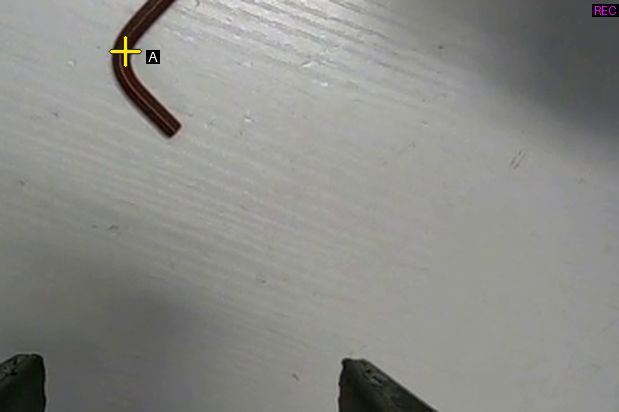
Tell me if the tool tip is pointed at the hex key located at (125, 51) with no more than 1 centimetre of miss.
nope
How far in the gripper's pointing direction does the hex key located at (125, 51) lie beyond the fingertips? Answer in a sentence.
The gripper's remaining advance to be level with the hex key located at (125, 51) is 11.5 centimetres.
